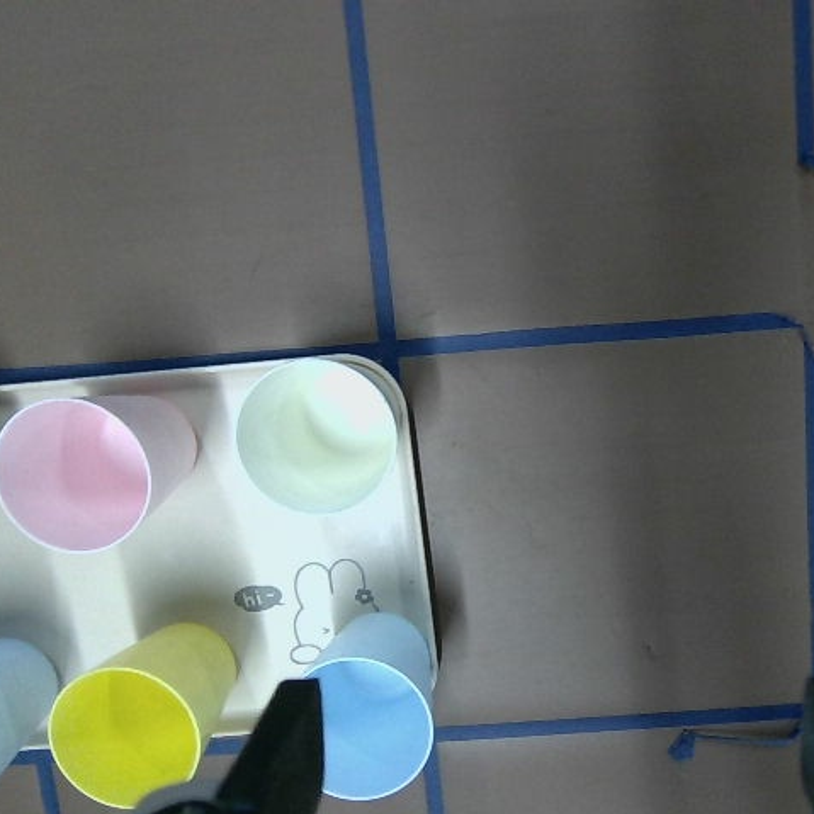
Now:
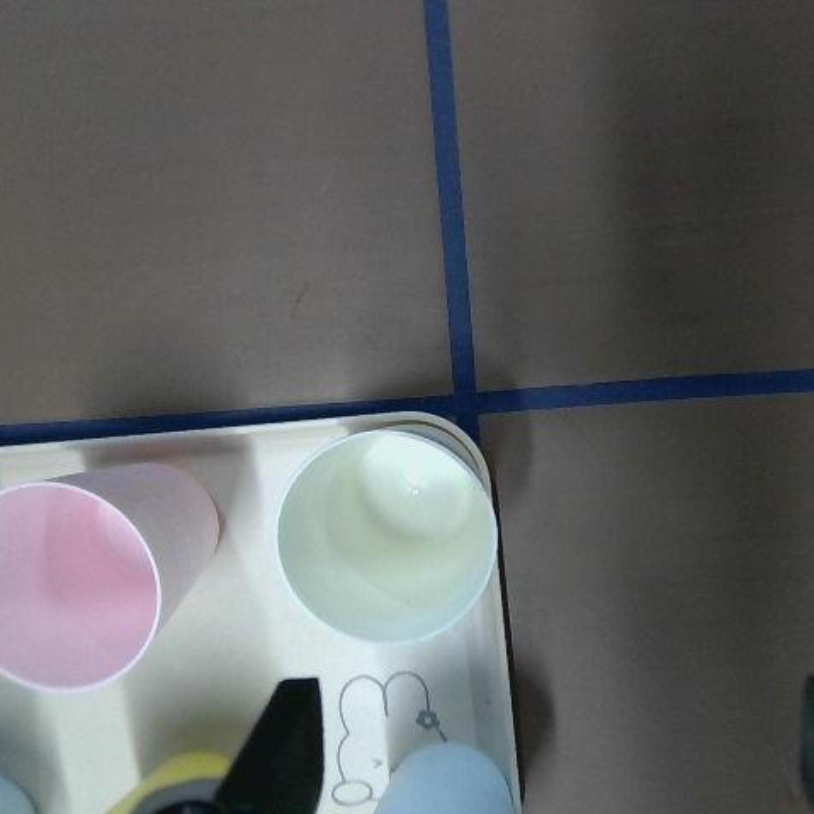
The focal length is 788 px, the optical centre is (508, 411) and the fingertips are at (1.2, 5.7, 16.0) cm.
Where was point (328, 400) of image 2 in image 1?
[280, 346]
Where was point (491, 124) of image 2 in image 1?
[404, 131]
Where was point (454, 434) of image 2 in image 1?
[379, 372]
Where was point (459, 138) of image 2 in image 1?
[378, 142]
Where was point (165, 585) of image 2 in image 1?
[154, 486]
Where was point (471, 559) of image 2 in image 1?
[393, 467]
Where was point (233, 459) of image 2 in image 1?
[206, 393]
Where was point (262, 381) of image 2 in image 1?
[228, 332]
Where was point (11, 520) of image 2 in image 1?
[39, 429]
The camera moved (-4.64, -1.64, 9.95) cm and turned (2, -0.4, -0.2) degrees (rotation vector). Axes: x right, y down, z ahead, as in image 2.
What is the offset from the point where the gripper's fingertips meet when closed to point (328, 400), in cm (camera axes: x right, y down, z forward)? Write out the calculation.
Same point in image 1: (280, 346)
Lens distortion: small
Corrected for the turn = (280, 346) rotated by (-2, 0.4, 0.2) degrees = (287, 373)
Disparity in x = 287 - 328 = -41 px
Pixels from centre = 287 - 508 = -221 px
Depth = (focal length * move right - pixels from centre * move ahead) / disparity = (788 * (-4.64) - (-221) * 9.95) / (-41) = (-3656.32 - (-2198.95)) / (-41) = -1457.37 / (-41) = 35.5 cm
Right of the camera = (x - centre x) * depth / focal length = (328 - 508) * 35.5 / 788 = -8.1 cm
Down from the camera = (y - centre y) * depth / focal length = (400 - 411) * 35.5 / 788 = -0.5 cm
From the fingertips = (right, down, depth) - fingertips = (-8.1, -0.5, 35.5) - (1.2, 5.7, 16.0) = (-9.3, -6.2, 19.5) cm
Between the fingers? no
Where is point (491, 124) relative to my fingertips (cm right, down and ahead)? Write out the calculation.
Same point in image 1: (404, 131)
Lens distortion: small
Corrected for the turn = (404, 131) rotated by (-2, 0.4, 0.2) degrees = (412, 161)
Disparity in x = 412 - 491 = -79 px
Pixels from centre = 412 - 508 = -96 px
Depth = (focal length * move right - pixels from centre * move ahead) / disparity = (788 * (-4.64) - (-96) * 9.95) / (-79) = (-3656.32 - (-955.2)) / (-79) = -2701.12 / (-79) = 34.2 cm
Right of the camera = (x - centre x) * depth / focal length = (491 - 508) * 34.2 / 788 = -0.7 cm
Down from the camera = (y - centre y) * depth / focal length = (124 - 411) * 34.2 / 788 = -12.5 cm
From the fingertips = (right, down, depth) - fingertips = (-0.7, -12.5, 34.2) - (1.2, 5.7, 16.0) = (-1.9, -18.2, 18.2) cm
Between the fingers? no
